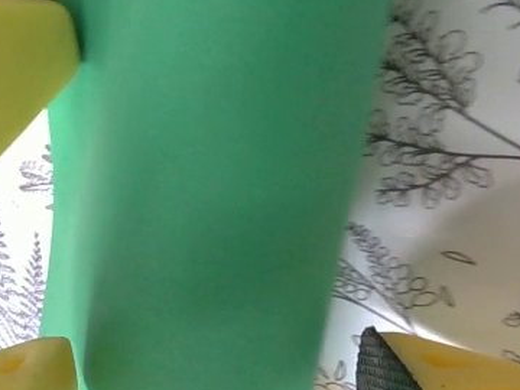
From the end effector fingertips to the paper at x=210, y=87 it is 2 inches.
